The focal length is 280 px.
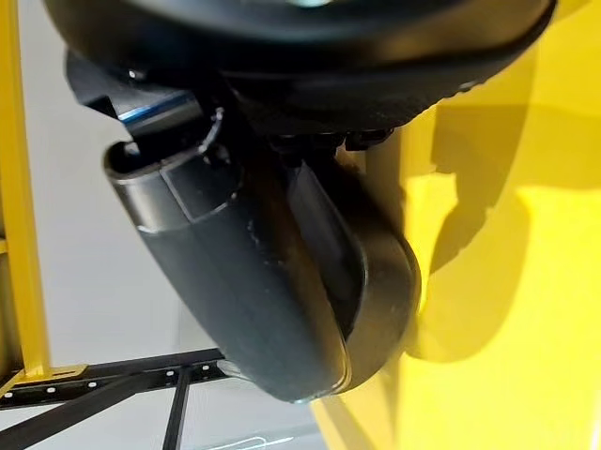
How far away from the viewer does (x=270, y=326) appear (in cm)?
6.4

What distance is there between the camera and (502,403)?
0.101 m

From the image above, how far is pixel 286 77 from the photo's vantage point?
46 millimetres

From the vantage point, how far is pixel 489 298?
0.336 ft

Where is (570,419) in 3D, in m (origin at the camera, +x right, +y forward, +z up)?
(0.079, 0.080, -0.055)

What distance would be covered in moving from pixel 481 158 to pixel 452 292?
0.178 feet

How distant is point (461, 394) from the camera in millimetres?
119

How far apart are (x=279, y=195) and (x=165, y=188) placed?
2.2 cm

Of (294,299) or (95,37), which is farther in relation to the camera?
(294,299)

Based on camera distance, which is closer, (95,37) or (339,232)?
(95,37)

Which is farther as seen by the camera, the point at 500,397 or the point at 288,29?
the point at 500,397

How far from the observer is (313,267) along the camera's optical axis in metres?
0.067

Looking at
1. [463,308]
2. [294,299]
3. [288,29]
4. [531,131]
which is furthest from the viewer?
[463,308]

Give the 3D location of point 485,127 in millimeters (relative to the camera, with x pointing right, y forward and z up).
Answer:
(65, 98, 36)

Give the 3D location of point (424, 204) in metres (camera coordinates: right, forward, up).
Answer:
(0.057, 0.129, 0.013)

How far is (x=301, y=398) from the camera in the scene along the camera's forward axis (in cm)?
7.9

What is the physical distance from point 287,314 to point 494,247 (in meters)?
0.081

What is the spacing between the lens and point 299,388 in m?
0.076

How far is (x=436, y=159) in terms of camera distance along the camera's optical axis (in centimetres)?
11.9

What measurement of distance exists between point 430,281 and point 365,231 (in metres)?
0.039

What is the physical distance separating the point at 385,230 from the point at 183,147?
104mm

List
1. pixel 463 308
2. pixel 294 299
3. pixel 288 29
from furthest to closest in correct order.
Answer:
pixel 463 308 → pixel 294 299 → pixel 288 29

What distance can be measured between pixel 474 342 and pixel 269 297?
0.311 ft
